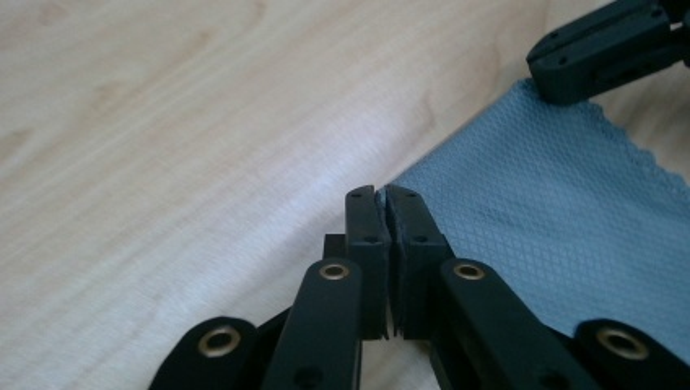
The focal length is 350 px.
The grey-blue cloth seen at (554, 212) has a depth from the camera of 0.116 m.
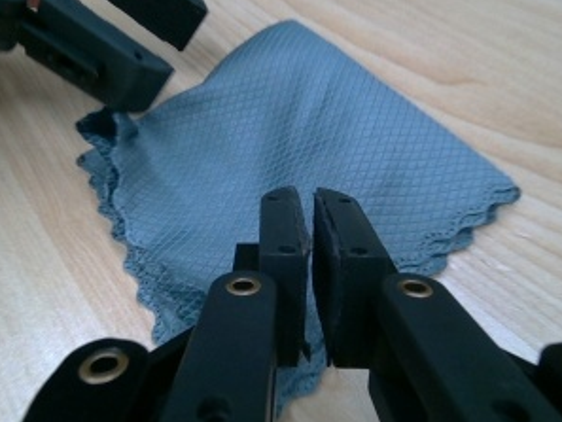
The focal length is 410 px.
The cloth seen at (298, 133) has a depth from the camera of 0.155 m.
